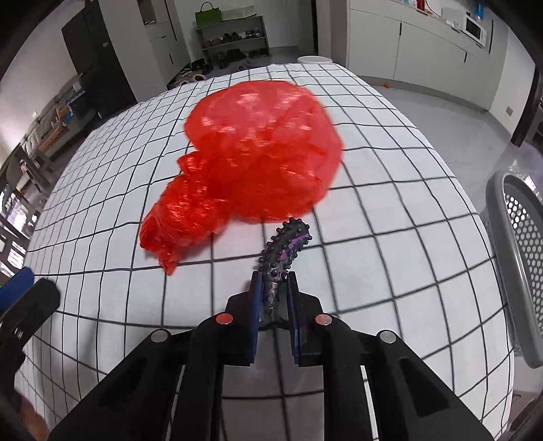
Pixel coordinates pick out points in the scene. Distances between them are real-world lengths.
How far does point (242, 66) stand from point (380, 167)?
6.724 ft

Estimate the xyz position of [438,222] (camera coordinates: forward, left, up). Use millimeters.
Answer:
(132, -138, 8)

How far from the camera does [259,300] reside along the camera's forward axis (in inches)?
3.74

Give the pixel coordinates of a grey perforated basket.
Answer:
[519,257]

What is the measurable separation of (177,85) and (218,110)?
209.9cm

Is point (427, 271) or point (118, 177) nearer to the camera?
point (427, 271)

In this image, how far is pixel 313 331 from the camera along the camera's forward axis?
0.075m

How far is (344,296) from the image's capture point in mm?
119

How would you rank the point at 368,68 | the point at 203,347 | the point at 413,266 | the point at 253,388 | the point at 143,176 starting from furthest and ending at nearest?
1. the point at 368,68
2. the point at 143,176
3. the point at 413,266
4. the point at 253,388
5. the point at 203,347

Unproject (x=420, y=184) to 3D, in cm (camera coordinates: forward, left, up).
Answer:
(15.3, -13.6, 4.3)

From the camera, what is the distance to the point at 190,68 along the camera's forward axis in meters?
1.876

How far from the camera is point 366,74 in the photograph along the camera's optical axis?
1.113m

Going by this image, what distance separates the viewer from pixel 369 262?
0.127 meters

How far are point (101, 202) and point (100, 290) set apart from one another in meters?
0.122

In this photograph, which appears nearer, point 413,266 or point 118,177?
point 413,266

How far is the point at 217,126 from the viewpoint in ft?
0.323

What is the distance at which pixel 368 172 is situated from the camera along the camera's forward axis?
0.166 metres

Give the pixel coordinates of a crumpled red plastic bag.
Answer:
[257,159]

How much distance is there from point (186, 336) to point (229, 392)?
60 mm

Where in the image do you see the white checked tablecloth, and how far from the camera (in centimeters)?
(390, 189), 15.4 centimeters
